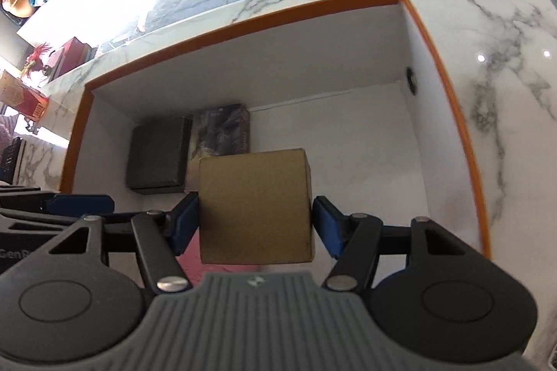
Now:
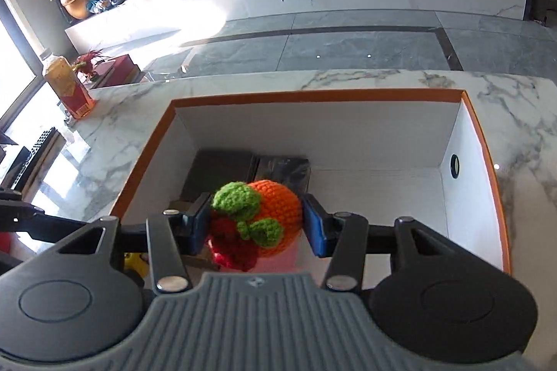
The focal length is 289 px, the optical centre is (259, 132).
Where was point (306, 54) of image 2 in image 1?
out of view
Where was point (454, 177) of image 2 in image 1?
[413, 94]
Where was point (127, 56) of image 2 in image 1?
[74, 38]
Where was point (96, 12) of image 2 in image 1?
[40, 4]
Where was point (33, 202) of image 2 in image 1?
hidden
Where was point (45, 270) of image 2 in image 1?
on the gripper
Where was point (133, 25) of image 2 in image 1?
[79, 3]
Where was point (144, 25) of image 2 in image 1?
[89, 0]
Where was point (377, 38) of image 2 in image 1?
out of view
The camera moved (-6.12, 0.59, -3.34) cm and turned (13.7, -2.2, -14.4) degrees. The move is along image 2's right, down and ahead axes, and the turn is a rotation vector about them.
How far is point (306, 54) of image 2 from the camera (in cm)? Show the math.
Same point in image 1: out of view, so can't triangulate
Estimated depth ~ 123.8 cm
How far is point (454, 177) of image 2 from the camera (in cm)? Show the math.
Same point in image 1: (413, 94)
Lens distortion: too large to triangulate
Estimated depth ~ 23.1 cm
